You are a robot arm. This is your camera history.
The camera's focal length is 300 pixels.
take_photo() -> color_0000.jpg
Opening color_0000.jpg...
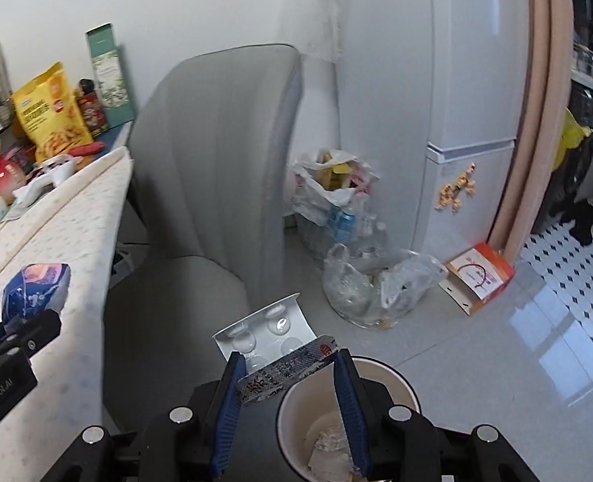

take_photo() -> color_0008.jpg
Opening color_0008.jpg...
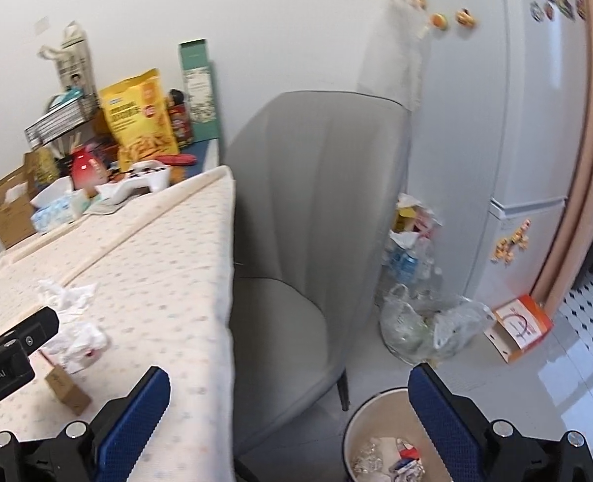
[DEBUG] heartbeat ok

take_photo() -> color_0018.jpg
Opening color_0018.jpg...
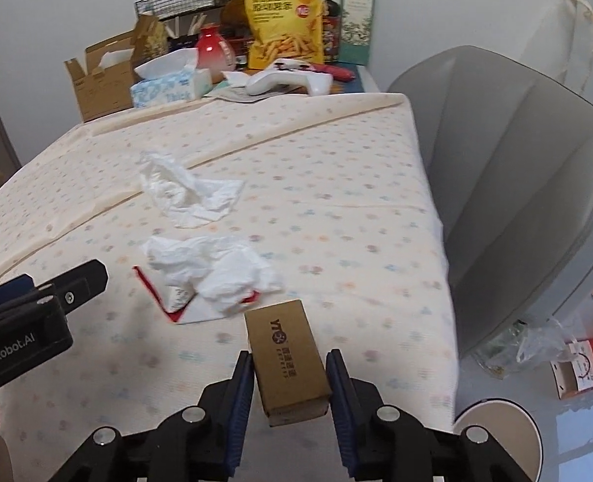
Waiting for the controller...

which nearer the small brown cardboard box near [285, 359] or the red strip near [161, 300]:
the small brown cardboard box
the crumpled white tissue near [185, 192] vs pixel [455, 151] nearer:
the crumpled white tissue near [185, 192]
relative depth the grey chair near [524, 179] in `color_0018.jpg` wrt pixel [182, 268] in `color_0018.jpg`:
21.9 centimeters
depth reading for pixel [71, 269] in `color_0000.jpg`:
28.3 centimeters
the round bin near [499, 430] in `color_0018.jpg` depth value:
43.0 centimeters
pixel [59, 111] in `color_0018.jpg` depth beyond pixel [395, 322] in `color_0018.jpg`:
81.6 centimeters
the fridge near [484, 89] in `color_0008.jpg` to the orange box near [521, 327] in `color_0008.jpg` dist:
88.3 centimeters
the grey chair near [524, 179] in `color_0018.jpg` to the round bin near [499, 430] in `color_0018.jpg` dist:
49.5 centimeters
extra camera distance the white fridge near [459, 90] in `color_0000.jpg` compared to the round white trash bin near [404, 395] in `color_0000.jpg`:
17.8 centimeters
